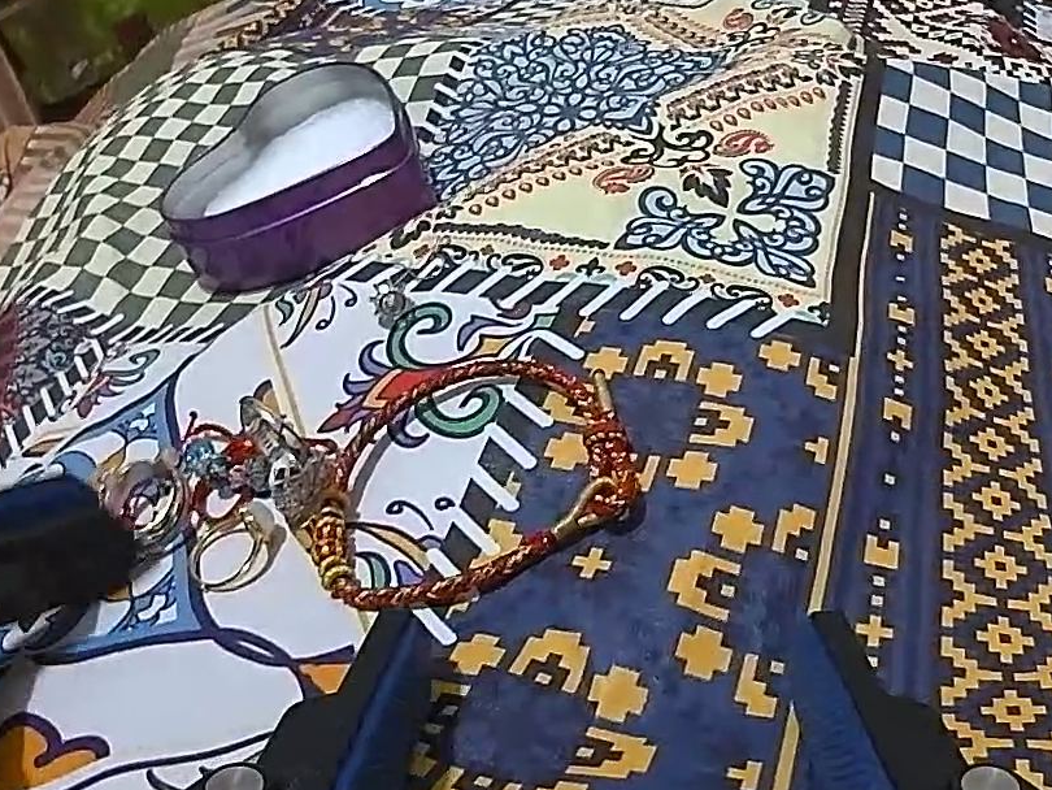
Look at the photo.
Planning a pinch grasp: is the jewelry located at (609, 496) narrower than the 3.1cm finger gap? Reply YES or NO. NO.
In this picture, how far from the camera is the jewelry located at (609, 496) in cm? No need to be exact. Digits only. 15
Could you tell me how far apart the jewelry located at (609, 496) and the bedspread located at (869, 157) really are in cm? No need to be exact. Digits only. 15
